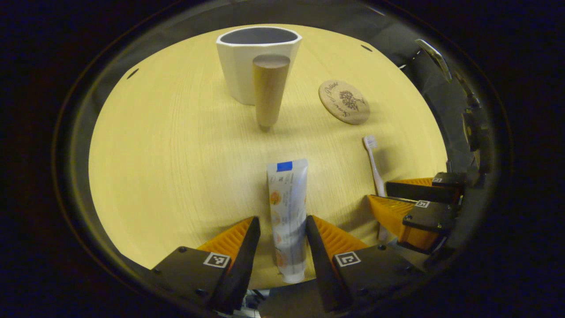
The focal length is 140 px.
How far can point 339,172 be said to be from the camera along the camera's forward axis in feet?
0.549

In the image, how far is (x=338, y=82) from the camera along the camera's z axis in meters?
0.191

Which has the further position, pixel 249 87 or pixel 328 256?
pixel 249 87

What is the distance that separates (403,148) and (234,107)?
31.1 cm

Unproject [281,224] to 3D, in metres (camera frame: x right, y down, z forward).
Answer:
(-0.001, 0.068, 0.122)

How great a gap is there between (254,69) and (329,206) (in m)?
0.172

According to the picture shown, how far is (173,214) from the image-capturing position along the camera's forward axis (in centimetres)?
12.6

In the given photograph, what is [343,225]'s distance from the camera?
6.18 inches

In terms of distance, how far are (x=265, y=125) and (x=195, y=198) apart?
124 millimetres

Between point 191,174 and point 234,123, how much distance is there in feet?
0.284

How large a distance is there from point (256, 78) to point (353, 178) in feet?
0.554

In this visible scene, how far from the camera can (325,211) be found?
0.156 metres

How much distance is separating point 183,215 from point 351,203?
8.46 inches

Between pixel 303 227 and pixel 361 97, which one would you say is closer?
pixel 303 227

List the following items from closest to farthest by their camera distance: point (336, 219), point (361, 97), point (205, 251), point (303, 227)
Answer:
point (205, 251) < point (303, 227) < point (336, 219) < point (361, 97)

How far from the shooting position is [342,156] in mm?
172

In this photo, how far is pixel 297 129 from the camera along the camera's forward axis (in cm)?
16.9

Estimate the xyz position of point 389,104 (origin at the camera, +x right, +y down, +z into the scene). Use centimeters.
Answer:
(23.4, -14.2, 21.8)

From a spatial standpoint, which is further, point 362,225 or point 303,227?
point 362,225

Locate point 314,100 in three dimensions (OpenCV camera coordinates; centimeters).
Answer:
(4.6, -10.0, 18.0)

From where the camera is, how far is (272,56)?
63mm

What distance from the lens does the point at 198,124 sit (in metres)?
0.154

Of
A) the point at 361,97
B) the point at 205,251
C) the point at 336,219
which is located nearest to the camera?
the point at 205,251
